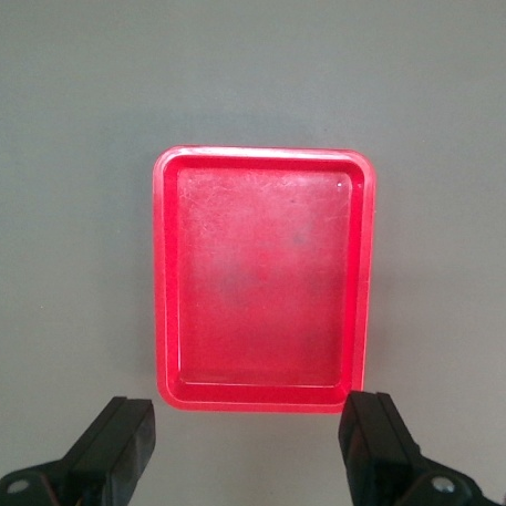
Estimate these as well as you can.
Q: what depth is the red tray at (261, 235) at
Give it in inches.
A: 21.5 inches
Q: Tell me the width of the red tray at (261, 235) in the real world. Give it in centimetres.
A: 26.2 centimetres
